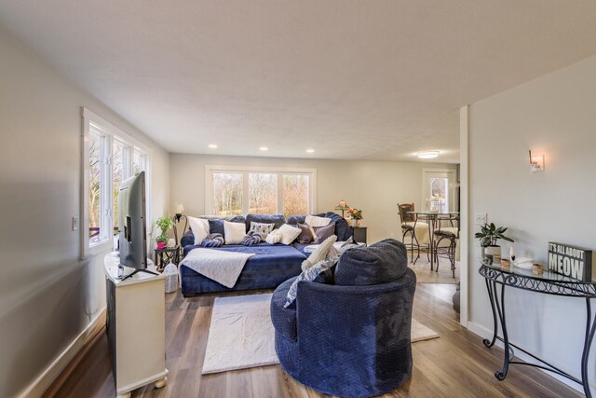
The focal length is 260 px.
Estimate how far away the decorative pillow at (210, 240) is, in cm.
447.3
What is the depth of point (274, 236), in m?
4.816
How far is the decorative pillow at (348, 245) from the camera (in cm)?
259.4
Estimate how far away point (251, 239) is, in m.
4.754
